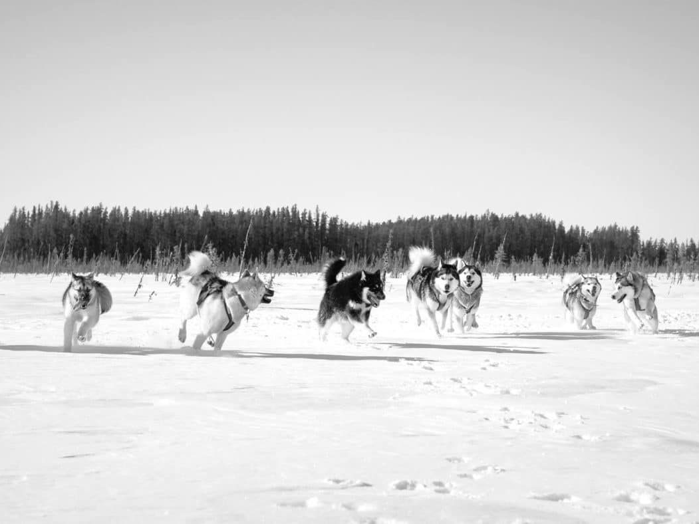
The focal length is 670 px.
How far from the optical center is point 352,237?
227ft

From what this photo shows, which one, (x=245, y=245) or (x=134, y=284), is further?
(x=134, y=284)

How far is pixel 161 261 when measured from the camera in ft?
83.1

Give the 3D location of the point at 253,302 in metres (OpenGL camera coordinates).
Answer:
(-1.16, -0.49, -8.03)

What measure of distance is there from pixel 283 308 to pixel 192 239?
48.2 meters

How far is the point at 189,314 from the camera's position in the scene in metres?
8.66

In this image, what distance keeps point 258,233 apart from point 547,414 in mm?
61866

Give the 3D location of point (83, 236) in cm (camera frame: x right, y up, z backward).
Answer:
(-2388, 230, -5977)

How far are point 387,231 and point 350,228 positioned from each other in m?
4.29

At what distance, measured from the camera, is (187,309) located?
28.3ft

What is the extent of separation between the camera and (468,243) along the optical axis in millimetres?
65513

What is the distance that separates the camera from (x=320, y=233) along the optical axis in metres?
69.1

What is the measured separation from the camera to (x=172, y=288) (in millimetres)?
18068

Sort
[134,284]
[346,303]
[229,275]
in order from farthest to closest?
[229,275]
[134,284]
[346,303]

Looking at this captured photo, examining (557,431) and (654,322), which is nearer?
(557,431)

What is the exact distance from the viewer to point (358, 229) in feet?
240

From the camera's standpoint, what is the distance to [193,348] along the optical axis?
7.71 meters

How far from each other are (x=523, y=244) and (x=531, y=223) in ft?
14.4

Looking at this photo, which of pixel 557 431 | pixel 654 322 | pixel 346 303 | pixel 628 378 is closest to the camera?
pixel 557 431

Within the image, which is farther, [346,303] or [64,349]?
[346,303]

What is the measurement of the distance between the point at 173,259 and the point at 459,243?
4643 cm

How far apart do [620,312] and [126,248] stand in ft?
170

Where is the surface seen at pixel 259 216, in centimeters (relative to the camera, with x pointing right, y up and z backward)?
(-911, 459, -6747)
